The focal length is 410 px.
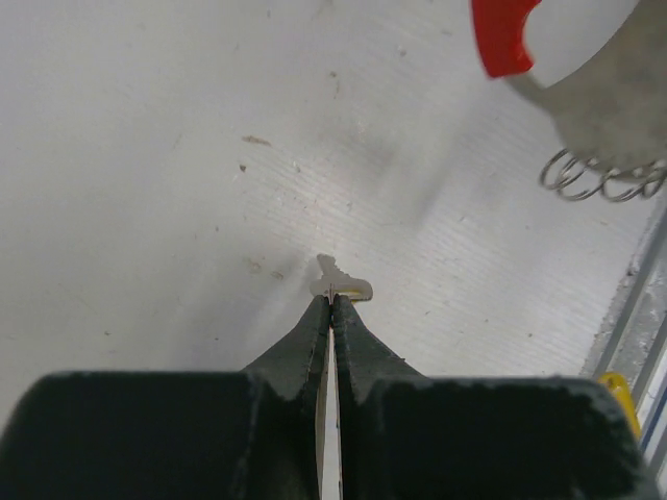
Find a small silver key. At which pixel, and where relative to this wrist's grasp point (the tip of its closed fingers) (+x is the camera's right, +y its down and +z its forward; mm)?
[340, 278], offset (3, -5, 75)

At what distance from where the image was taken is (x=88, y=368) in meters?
0.21

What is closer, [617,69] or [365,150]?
[365,150]

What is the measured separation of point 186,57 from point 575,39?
0.758 ft

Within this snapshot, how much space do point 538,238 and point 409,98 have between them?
112 mm

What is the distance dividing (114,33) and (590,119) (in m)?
0.28

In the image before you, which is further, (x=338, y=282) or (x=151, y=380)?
(x=338, y=282)

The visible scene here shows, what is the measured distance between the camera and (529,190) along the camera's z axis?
0.24 m

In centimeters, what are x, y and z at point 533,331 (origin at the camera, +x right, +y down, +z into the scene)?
(11.8, 4.6, 24.0)

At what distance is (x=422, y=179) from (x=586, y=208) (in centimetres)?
10.5

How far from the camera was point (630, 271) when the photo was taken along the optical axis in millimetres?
254

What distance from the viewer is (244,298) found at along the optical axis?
218 mm

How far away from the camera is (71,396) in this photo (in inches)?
1.30

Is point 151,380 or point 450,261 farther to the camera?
point 450,261

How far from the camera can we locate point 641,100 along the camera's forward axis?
0.830 ft

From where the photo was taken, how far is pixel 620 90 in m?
0.25

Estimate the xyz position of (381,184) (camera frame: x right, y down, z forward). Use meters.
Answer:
(0.027, -0.039, 0.229)

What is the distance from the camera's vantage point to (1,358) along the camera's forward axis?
7.92 inches
